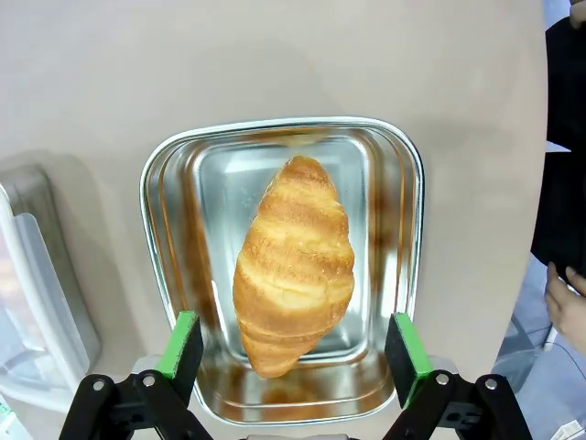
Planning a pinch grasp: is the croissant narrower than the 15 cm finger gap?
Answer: Yes
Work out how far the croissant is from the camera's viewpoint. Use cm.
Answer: 15.8
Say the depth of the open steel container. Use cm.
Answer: 16.6
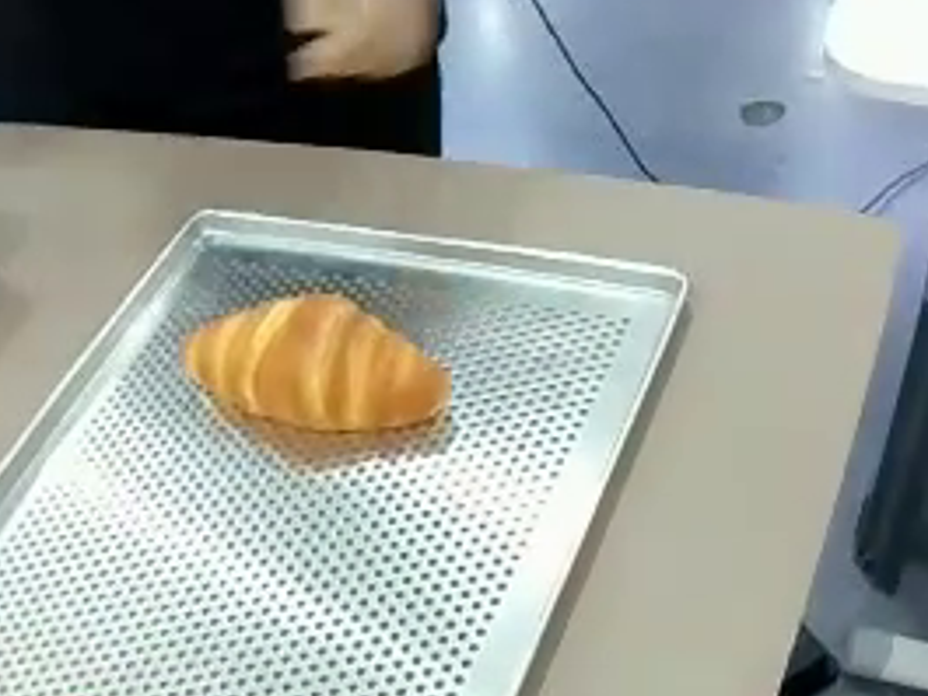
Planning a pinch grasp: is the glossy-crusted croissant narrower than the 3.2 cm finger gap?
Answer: No
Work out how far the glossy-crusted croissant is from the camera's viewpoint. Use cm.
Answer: 59.2
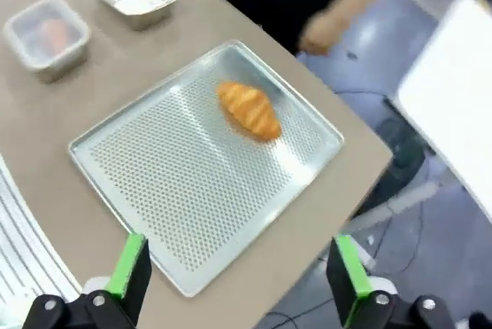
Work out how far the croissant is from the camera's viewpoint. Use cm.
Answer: 53.9
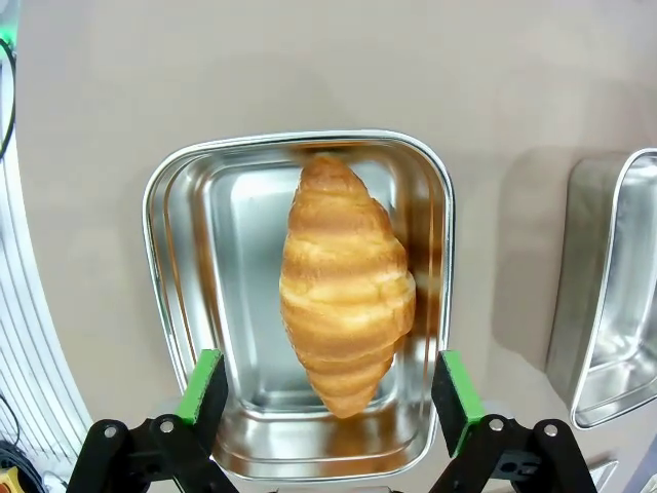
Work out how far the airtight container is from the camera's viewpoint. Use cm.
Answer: 14.9
